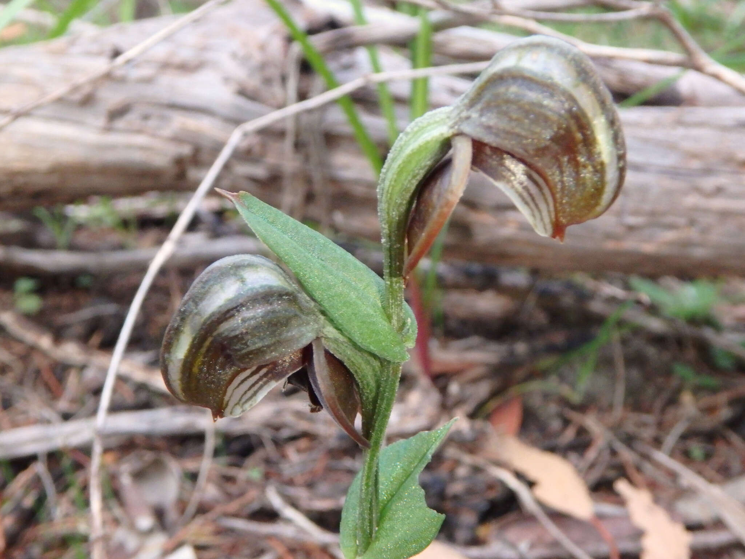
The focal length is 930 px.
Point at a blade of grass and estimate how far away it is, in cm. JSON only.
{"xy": [420, 63], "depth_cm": 16.5}
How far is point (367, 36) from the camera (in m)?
0.173
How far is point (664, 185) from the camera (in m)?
0.166
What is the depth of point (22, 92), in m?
0.171
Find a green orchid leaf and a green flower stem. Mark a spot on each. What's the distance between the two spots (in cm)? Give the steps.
Green orchid leaf: at (329, 278), depth ≈ 9.8 cm
Green flower stem: at (373, 458), depth ≈ 10.5 cm
Gap across the image ≈ 2.1 cm
Depth gap = 10.5 - 9.8 = 0.7 cm
Total distance = √(gap across the image² + depth gap²) = √(2.1² + 0.7²) = 2.2 cm
